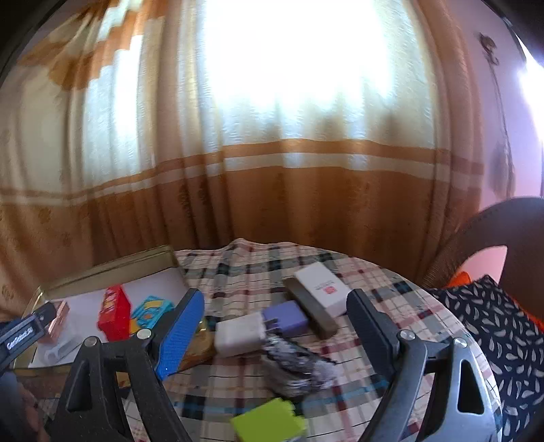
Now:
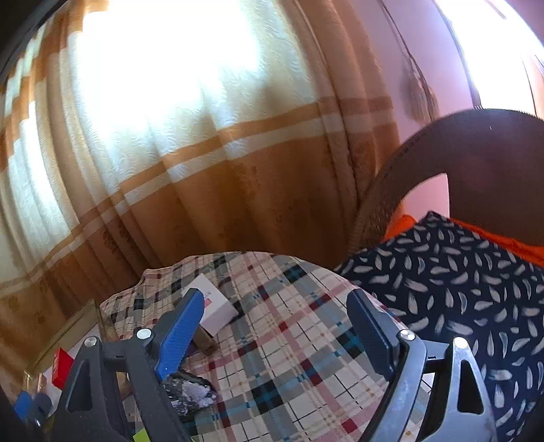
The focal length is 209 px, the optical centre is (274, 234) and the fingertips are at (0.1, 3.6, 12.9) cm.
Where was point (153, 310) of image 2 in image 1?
[244, 281]
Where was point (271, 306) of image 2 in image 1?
[385, 308]
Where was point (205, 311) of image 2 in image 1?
[328, 299]
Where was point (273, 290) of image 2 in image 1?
[386, 296]
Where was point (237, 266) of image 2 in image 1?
[346, 266]
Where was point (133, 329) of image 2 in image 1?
[213, 293]
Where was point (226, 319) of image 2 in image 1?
[341, 310]
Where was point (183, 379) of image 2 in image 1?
[314, 358]
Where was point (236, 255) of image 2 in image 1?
[343, 256]
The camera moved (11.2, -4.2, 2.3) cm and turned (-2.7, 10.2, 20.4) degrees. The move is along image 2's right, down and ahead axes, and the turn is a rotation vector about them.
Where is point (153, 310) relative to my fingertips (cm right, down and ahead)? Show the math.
Same point in image 1: (244, 281)
Lens distortion: too large to triangulate
Estimated depth ≈ 26.3 cm
Right of the camera ≈ -18.3 cm
Down from the camera ≈ 11.5 cm
From the fingertips = (right, down, depth) − fingertips = (-18.3, 11.5, 26.3) − (0.1, 3.6, 12.9) = (-18.4, 7.9, 13.4) cm
Between the fingers? no
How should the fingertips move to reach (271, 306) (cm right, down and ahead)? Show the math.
Same point in image 1: (385, 308)
Lens distortion: too large to triangulate
Estimated depth ≈ 20.5 cm
Right of the camera ≈ -0.3 cm
Down from the camera ≈ 7.3 cm
From the fingertips = (right, down, depth) − fingertips = (-0.3, 7.3, 20.5) − (0.1, 3.6, 12.9) = (-0.4, 3.7, 7.6) cm
Between the fingers? no
